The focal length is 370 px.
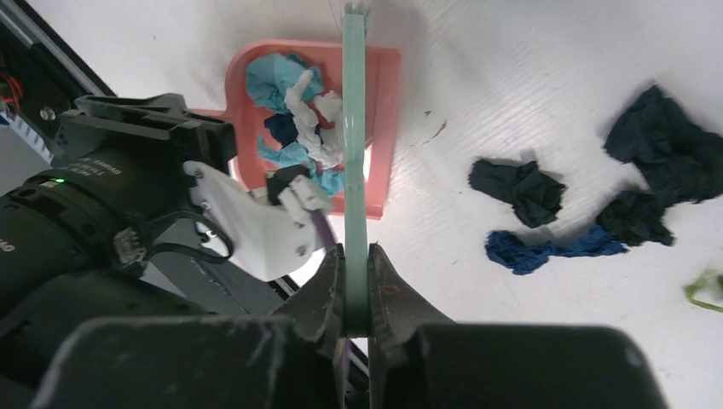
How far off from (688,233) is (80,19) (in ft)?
1.797

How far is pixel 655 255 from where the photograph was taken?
11.38 inches

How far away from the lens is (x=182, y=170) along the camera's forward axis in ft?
0.645

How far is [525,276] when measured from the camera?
0.332 metres

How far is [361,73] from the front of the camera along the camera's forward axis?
11.2 cm

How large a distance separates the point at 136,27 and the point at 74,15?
0.069 metres

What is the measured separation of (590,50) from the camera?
0.240 m

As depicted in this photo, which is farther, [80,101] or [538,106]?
[538,106]

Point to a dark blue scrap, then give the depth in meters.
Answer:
[546, 247], 0.294 meters

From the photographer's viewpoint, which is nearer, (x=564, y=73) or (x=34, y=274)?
(x=34, y=274)

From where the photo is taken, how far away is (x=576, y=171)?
0.277 meters

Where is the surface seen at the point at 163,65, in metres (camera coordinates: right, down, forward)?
(-0.183, -0.132, 0.337)

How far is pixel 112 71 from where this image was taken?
35.5cm

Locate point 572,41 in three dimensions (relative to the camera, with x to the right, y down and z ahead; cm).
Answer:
(13.8, -11.0, 24.0)

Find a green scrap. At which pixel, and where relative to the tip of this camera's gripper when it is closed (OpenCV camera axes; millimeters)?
(691,291), offset (268, 50, 145)

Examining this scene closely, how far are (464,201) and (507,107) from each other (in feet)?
0.276

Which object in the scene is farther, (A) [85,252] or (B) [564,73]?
(B) [564,73]

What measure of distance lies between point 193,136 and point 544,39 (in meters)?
0.229

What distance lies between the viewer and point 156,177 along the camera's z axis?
0.197 meters

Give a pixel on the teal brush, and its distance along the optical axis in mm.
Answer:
(355, 128), 113 mm
